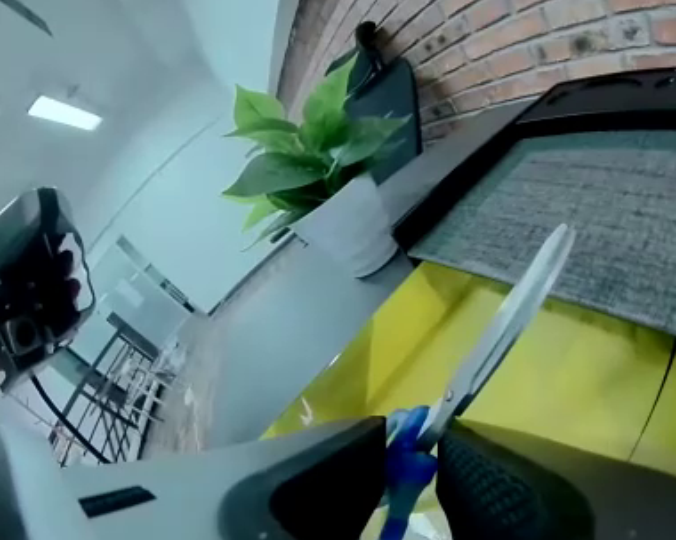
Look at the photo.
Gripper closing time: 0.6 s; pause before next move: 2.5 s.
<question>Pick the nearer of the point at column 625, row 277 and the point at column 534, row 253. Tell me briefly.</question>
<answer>The point at column 625, row 277, I think.</answer>
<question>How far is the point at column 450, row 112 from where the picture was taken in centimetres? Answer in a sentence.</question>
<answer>I'd say 68 cm.</answer>
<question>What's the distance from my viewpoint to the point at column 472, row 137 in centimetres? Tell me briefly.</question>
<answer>Maybe 45 cm.</answer>
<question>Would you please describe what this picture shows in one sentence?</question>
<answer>A gripper holds scissors with blue handles over a glossy yellow surface, with a leafy green plant in a white pot and a brick wall nearby.</answer>
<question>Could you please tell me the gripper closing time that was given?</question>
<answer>The gripper closing time given is 0.6 s.</answer>
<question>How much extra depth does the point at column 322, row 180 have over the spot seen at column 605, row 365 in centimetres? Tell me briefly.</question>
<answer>Looks like 18 cm.</answer>
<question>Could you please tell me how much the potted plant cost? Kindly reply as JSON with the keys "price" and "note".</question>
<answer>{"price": null, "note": "The price can't be told from the photo."}</answer>
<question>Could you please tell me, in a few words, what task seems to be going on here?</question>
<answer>Holding or moving a pair of scissors</answer>
